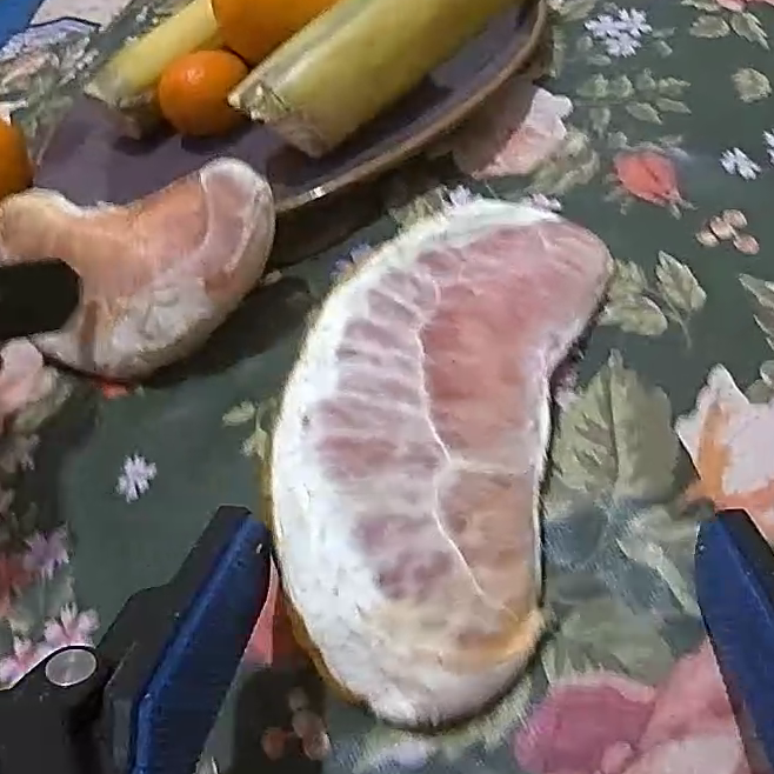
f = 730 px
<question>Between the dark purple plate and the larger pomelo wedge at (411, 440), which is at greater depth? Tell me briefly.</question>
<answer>The farther one is the dark purple plate.</answer>
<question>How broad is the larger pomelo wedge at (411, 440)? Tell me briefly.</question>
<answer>The larger pomelo wedge at (411, 440): about 4.8 centimeters.</answer>
